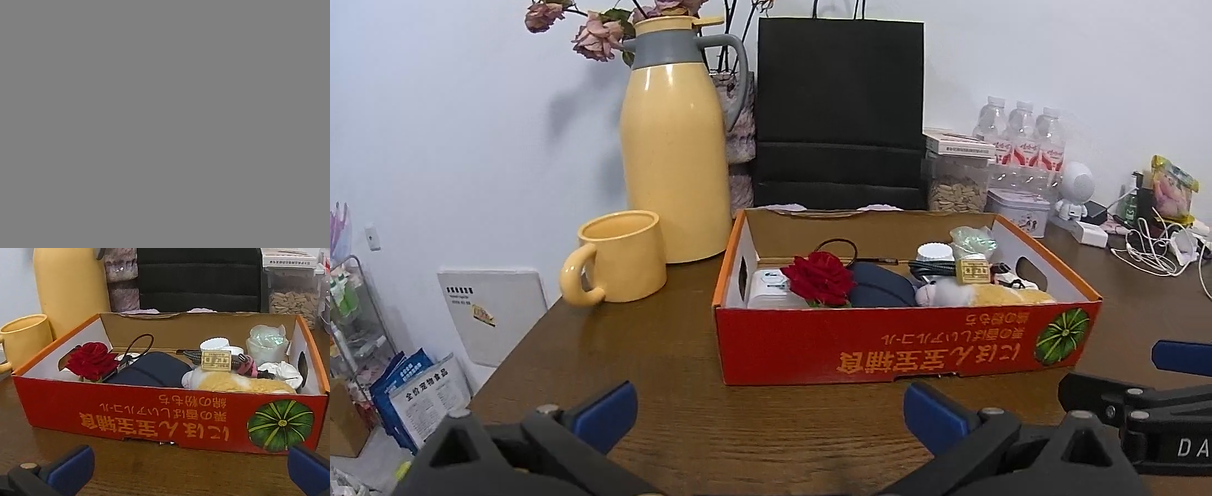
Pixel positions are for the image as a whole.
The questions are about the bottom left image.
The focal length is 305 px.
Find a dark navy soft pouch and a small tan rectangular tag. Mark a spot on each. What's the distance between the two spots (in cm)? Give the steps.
Dark navy soft pouch: at (148, 369), depth ~ 35.7 cm
Small tan rectangular tag: at (216, 360), depth ~ 31.7 cm
Gap in the image plane ~ 7.7 cm
Depth gap = 35.7 - 31.7 = 4.0 cm
Distance = sqrt(gap in the image plane**2 + depth gap**2) = sqrt(7.7**2 + 4.0**2) = 8.7 cm
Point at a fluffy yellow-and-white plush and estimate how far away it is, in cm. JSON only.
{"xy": [242, 382], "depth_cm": 28.5}
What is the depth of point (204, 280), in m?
0.591
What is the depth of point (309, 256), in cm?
47.7
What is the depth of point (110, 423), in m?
0.296
